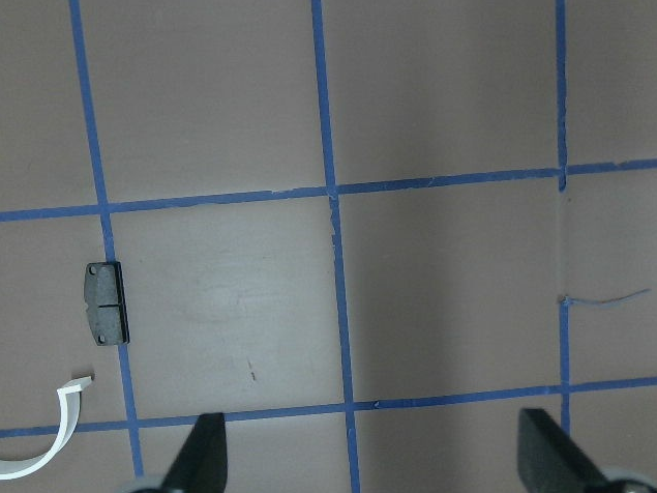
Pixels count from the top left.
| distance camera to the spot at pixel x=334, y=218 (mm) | 503 |
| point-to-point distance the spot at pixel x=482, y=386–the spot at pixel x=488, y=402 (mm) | 20 |
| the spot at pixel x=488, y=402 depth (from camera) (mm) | 531 |
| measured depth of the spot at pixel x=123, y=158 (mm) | 493 |
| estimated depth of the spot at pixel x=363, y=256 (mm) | 509 |
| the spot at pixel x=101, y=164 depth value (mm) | 493 |
